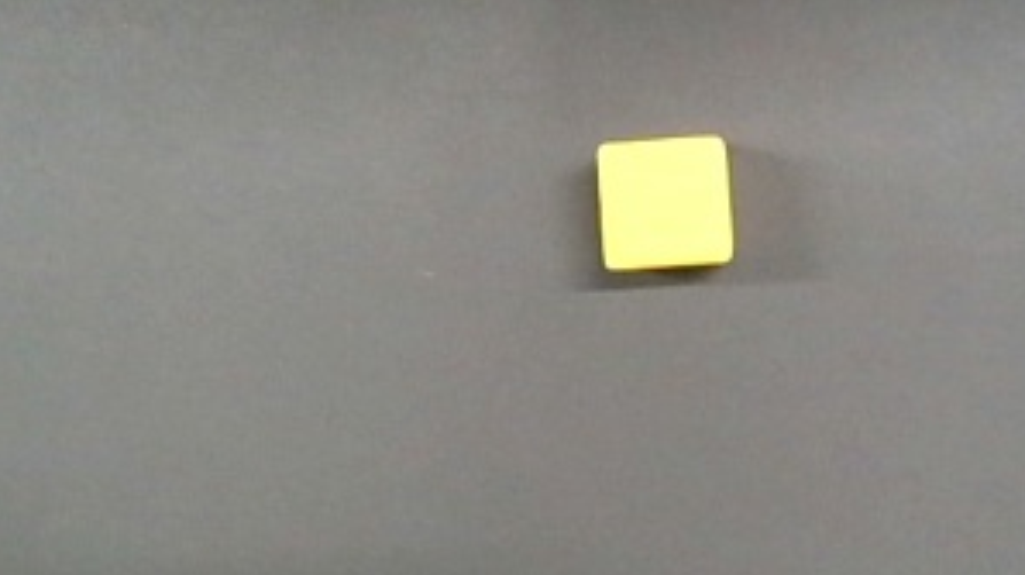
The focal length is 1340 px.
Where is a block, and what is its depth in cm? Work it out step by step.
Pixel: (662, 187)
Opposite edges: (599, 208), (729, 199)
Size in the image = sqrt((729 - 599)^2 + (208 - 199)^2) = 130 px
Physical size ≈ 5.1 cm
Depth = focal length * physical size / size in the image = 1340 * 5.1 / 130 = 52.6 cm
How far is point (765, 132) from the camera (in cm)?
56.2
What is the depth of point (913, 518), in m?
0.566
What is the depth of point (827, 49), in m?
0.559
